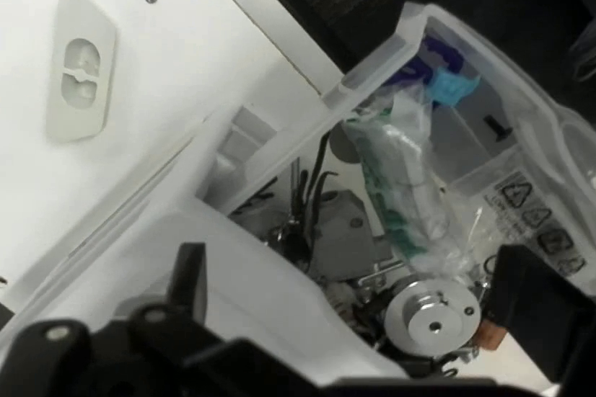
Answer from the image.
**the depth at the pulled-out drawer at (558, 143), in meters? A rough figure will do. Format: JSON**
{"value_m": 0.18}

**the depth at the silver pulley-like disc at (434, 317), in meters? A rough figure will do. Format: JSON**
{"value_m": 0.24}

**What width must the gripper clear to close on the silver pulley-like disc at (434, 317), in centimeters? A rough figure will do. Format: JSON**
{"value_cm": 4}

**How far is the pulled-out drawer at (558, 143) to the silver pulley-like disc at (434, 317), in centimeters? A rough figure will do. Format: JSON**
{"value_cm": 10}

